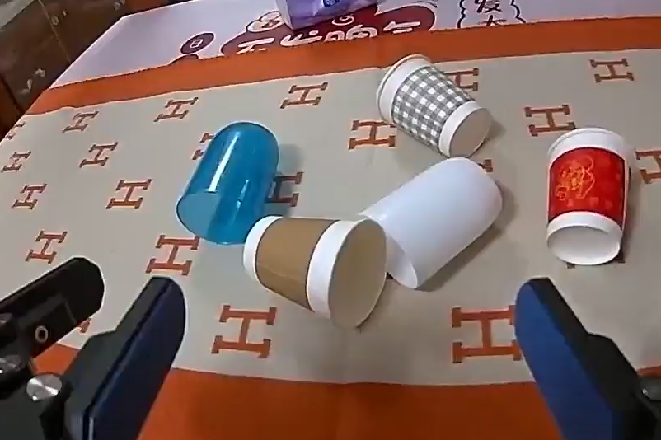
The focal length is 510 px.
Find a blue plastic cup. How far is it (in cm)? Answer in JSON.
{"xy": [226, 195], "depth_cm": 39.0}
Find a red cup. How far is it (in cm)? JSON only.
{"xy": [588, 161], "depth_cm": 32.2}
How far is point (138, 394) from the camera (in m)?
0.086
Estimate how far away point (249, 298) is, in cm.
37.4
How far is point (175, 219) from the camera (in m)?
0.460
